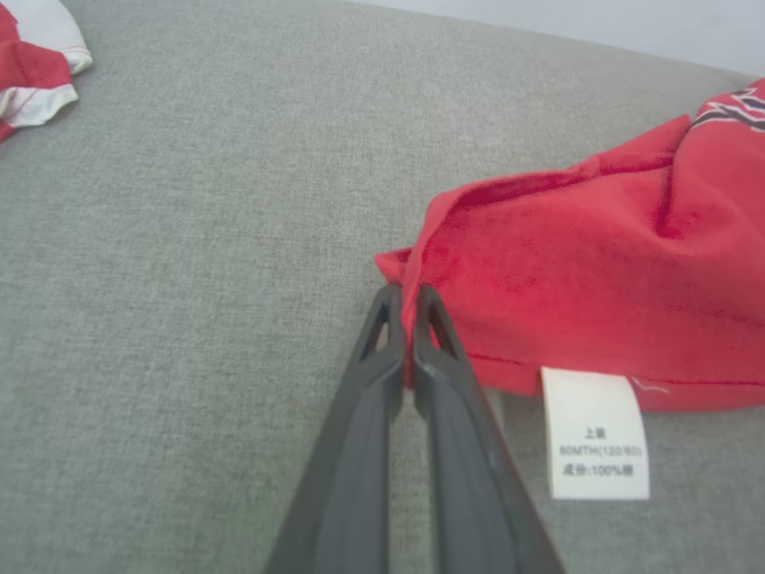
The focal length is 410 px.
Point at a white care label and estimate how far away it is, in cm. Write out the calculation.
Pixel: (597, 453)
Edges: (592, 372), (600, 499)
Size in the image = √((600 − 592)² + (499 − 372)²) = 127 px
Actual size ≈ 3.6 cm
Distance = focal length × actual size / size in the image = 410 × 3.6 / 127 = 11.6 cm
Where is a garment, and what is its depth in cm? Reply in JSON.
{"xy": [707, 264], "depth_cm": 12.6}
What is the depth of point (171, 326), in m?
0.13
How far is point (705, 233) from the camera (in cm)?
13.3
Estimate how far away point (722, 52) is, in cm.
51.9
